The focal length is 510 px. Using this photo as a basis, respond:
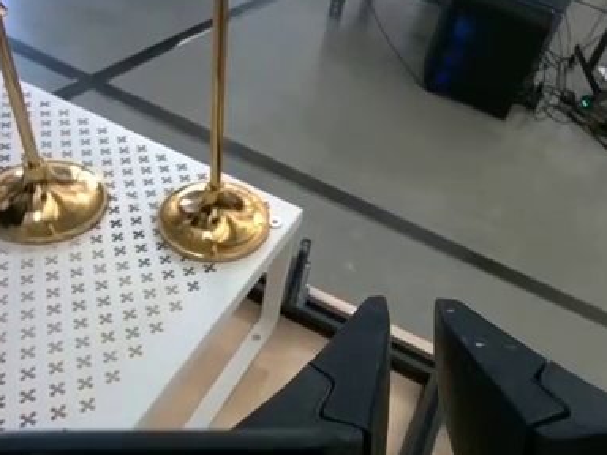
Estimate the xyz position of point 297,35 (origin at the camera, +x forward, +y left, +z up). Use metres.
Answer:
(2.753, 0.020, 1.007)

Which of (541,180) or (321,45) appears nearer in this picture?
(541,180)

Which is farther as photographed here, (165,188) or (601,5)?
(601,5)

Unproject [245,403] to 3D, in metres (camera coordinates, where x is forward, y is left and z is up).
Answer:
(0.398, 0.043, -0.134)

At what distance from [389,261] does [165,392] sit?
1.466m

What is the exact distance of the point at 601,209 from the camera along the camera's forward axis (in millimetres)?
2030

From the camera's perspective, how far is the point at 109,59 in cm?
231.9

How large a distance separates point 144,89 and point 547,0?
1791mm

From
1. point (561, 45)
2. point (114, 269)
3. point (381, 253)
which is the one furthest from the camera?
point (561, 45)

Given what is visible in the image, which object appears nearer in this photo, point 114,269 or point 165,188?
point 114,269

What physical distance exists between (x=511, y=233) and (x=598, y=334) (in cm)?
48.1

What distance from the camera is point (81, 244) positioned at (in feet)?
1.013

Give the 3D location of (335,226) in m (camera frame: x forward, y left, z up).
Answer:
(1.764, -0.115, 0.002)

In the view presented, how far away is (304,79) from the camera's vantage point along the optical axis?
244.5cm

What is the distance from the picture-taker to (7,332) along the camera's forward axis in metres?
0.264

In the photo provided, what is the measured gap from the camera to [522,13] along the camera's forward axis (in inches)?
83.10

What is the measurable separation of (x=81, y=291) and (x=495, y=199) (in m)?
1.927

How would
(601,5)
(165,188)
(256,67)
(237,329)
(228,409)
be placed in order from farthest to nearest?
(601,5) > (256,67) > (237,329) > (228,409) > (165,188)

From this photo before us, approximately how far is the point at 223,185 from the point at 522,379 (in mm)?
265

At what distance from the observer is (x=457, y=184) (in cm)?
203.0

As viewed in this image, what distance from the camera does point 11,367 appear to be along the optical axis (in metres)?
0.252

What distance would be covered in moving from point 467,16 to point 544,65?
73.1cm

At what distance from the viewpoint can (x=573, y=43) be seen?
116.83 inches
